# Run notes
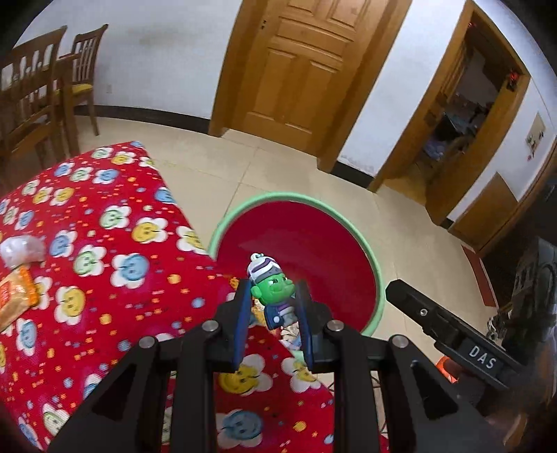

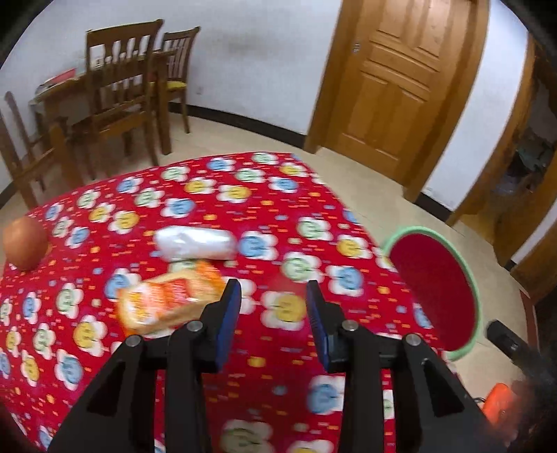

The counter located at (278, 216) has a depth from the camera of 254 millimeters.
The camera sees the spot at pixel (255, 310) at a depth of 171 millimeters.
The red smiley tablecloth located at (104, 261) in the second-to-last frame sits 150 millimeters from the camera.
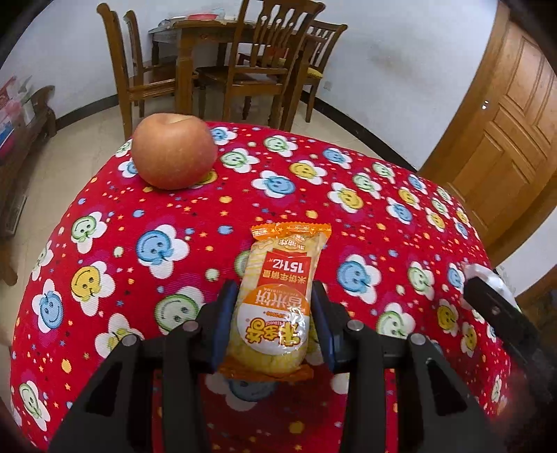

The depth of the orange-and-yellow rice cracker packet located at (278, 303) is 99 millimeters.
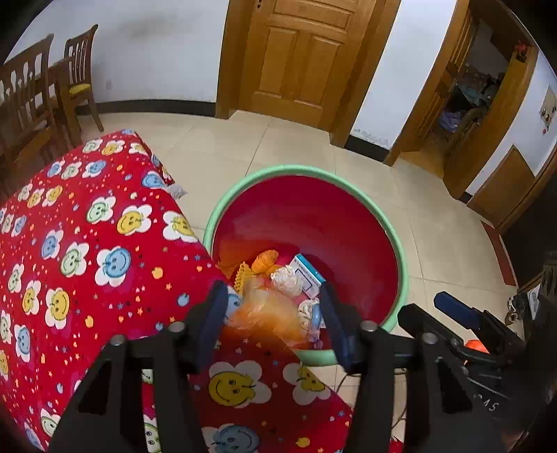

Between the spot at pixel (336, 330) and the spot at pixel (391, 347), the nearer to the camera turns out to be the spot at pixel (391, 347).
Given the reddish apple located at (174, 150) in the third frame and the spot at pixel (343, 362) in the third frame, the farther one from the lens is the reddish apple located at (174, 150) in the third frame.
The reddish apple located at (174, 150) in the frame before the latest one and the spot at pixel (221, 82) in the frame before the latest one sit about 942 millimeters from each other.
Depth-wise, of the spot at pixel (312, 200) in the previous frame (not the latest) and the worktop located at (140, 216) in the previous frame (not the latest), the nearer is the worktop located at (140, 216) in the previous frame (not the latest).
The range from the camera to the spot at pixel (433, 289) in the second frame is 365 millimeters.
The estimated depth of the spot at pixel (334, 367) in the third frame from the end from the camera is 64 millimeters.
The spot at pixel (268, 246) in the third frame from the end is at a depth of 220 millimeters.
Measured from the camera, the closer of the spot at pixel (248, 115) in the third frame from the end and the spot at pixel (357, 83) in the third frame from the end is the spot at pixel (357, 83) in the third frame from the end.
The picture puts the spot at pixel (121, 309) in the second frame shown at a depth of 129 millimeters.
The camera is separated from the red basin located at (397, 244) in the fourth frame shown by 241 millimeters.
